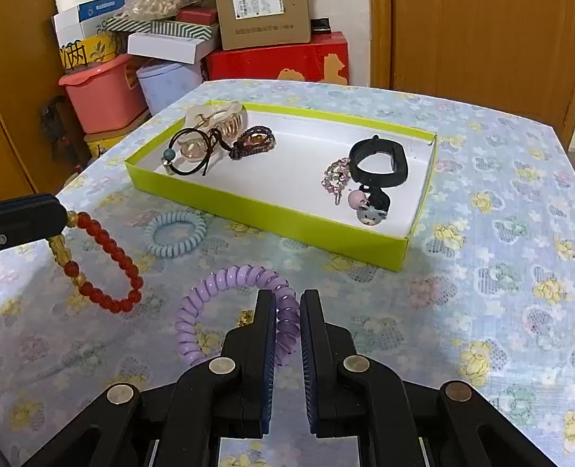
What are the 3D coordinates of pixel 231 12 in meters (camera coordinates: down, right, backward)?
(-0.584, -0.148, -0.724)

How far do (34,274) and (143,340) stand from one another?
15.5 cm

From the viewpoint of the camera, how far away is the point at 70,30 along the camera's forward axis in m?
0.656

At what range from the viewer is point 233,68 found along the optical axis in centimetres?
82.5

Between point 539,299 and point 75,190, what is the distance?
18.71 inches

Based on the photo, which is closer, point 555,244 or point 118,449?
point 118,449

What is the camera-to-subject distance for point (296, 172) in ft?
1.016

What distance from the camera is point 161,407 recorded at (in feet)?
0.225

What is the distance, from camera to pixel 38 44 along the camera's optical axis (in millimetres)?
629

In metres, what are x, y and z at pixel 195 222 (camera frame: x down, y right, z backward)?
(-0.009, -0.077, -0.269)

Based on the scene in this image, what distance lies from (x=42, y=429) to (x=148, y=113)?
95.9cm

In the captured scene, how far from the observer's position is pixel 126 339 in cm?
19.9

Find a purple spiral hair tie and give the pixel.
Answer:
(228, 314)

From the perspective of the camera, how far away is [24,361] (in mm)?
181

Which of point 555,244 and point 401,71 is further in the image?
point 401,71

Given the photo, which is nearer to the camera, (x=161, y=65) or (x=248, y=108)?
(x=248, y=108)

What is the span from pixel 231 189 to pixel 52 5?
0.976m

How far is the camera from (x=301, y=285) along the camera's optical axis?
221 mm
